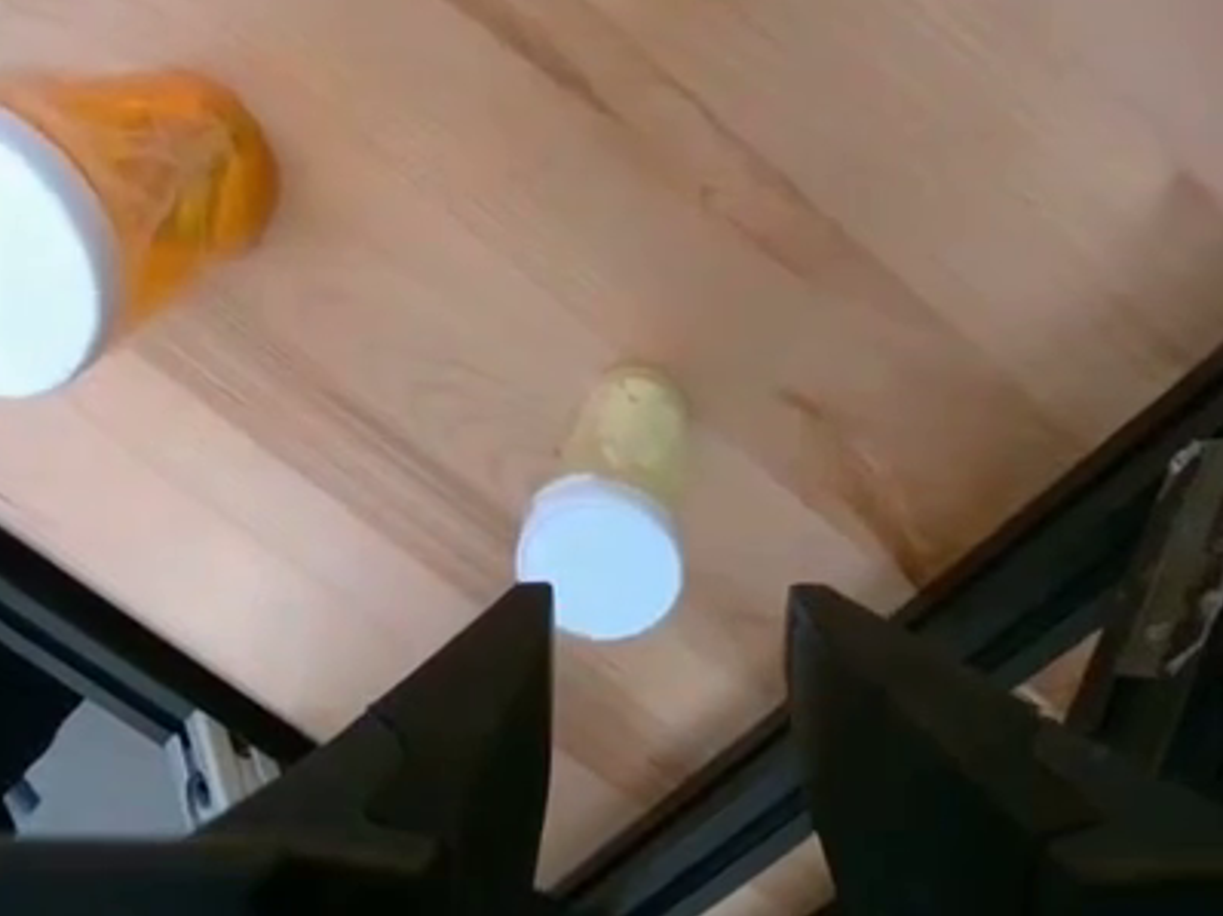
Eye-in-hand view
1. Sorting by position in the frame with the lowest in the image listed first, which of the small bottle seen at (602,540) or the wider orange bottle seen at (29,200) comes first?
the small bottle
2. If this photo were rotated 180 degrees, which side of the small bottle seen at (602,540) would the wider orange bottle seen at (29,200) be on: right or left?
right
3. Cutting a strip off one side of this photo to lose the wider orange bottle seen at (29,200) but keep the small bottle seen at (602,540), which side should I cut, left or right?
left
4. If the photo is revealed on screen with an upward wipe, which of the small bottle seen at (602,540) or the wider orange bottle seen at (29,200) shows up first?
the small bottle
